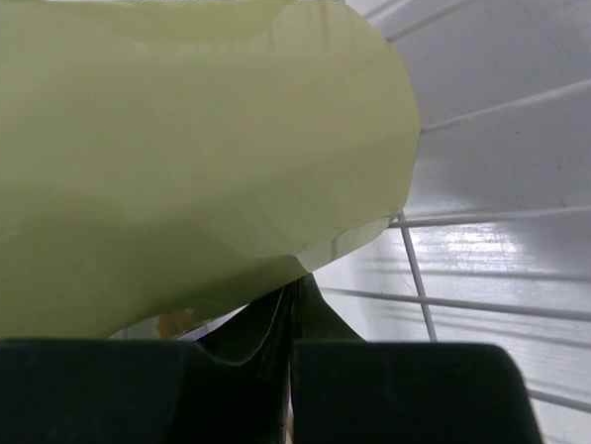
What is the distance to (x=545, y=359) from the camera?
14.6cm

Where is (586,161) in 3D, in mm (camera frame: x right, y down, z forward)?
(91, -19, 117)

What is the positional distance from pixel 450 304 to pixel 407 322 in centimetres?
2.9

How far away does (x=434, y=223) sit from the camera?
6.48 inches

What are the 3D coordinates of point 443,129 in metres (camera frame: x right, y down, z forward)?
(0.058, -0.036, 0.149)

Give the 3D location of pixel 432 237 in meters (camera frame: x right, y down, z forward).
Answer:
(0.060, 0.007, 0.168)

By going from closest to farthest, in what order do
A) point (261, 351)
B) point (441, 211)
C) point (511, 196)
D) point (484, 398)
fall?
1. point (484, 398)
2. point (261, 351)
3. point (511, 196)
4. point (441, 211)

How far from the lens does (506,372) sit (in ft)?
0.104

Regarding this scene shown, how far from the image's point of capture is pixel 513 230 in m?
0.141

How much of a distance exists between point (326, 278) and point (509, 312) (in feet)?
0.343

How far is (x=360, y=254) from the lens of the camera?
202 mm

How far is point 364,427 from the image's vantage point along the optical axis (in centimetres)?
2.9

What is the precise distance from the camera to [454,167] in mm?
150

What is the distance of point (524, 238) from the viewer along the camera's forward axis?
0.139 metres

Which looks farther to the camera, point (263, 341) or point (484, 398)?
point (263, 341)

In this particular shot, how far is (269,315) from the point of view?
0.093 metres

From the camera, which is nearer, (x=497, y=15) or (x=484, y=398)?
(x=484, y=398)

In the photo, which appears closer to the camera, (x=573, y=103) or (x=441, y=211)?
(x=573, y=103)

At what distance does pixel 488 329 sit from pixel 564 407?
3.9cm

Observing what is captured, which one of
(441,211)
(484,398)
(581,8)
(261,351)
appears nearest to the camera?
(484,398)

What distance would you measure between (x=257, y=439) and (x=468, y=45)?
13.6 centimetres

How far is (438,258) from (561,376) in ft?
0.209
